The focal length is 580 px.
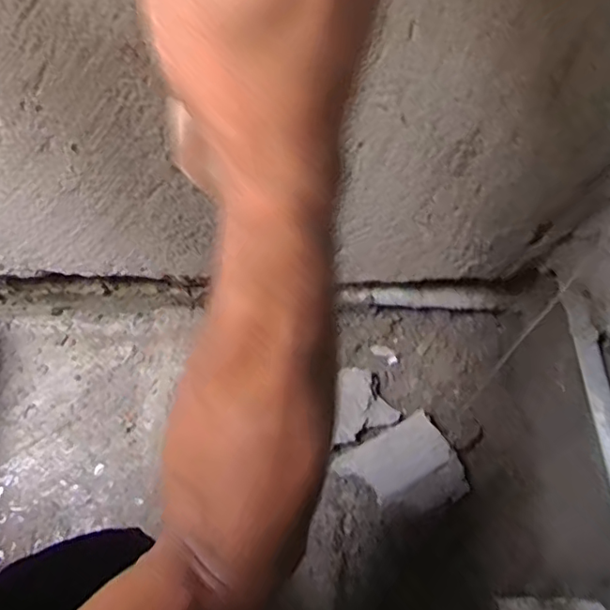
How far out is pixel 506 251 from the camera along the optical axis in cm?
62.1

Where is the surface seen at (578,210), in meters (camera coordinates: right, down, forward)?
(0.264, -0.091, 0.560)

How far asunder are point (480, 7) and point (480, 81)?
0.197 feet

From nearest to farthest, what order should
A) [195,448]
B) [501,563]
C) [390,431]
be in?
[195,448], [501,563], [390,431]

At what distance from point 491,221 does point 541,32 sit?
0.217m

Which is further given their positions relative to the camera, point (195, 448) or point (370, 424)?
point (370, 424)

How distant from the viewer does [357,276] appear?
66.5 cm

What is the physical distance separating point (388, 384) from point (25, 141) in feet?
1.608

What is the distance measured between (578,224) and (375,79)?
0.288 m

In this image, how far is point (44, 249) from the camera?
63.1 cm

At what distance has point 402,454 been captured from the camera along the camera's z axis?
0.679 metres

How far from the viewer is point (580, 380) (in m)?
0.618

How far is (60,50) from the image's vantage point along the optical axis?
40.3 cm

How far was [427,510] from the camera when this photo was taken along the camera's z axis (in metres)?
0.682

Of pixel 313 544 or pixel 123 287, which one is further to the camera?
pixel 123 287

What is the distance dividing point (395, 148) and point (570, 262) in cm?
26.3

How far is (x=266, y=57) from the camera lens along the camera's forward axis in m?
0.168

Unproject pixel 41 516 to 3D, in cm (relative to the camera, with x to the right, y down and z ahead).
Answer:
(-32.3, 26.0, 71.4)

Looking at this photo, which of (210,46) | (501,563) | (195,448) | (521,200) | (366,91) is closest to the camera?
(210,46)

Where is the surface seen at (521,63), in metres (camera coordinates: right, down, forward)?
(0.151, -0.169, 0.406)

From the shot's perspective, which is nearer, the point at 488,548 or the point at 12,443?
the point at 488,548

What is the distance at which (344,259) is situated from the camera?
63.1 cm

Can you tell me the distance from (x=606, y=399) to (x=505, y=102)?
0.321 m
